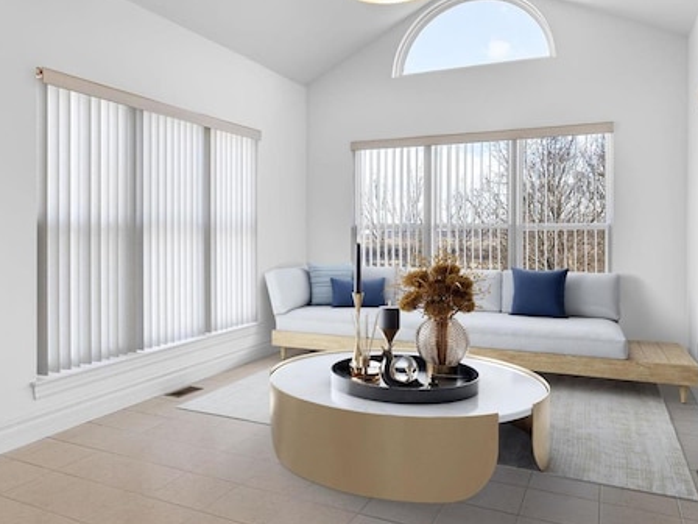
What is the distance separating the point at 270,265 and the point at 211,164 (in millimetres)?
1333

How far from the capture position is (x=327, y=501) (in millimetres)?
2628

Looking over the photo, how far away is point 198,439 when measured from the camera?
131 inches

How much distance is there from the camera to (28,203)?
317 centimetres

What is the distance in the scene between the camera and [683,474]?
10.0ft

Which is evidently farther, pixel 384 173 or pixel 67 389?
pixel 384 173

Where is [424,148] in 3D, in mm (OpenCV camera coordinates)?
(749, -1138, 5929)

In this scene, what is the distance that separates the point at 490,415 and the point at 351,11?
4.12 meters

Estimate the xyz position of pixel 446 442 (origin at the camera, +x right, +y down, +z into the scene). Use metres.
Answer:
(0.36, 0.68, 2.29)

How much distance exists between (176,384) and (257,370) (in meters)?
0.83

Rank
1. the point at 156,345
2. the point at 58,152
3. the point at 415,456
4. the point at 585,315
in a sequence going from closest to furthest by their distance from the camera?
the point at 415,456
the point at 58,152
the point at 156,345
the point at 585,315

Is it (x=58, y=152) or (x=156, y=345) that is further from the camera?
(x=156, y=345)

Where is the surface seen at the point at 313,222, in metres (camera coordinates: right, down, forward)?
(-0.39, -0.44, 6.40)

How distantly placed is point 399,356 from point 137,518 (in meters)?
1.57

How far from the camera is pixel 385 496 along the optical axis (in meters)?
2.26

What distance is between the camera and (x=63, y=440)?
10.7 feet

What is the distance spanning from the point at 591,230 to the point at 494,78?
5.41 feet

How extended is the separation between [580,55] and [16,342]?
5.05m

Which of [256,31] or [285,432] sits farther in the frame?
[256,31]

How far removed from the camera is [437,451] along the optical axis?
228 cm

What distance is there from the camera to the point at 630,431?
3.69 meters

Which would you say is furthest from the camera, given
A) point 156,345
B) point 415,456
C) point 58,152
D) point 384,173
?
point 384,173

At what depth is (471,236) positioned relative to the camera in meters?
5.78
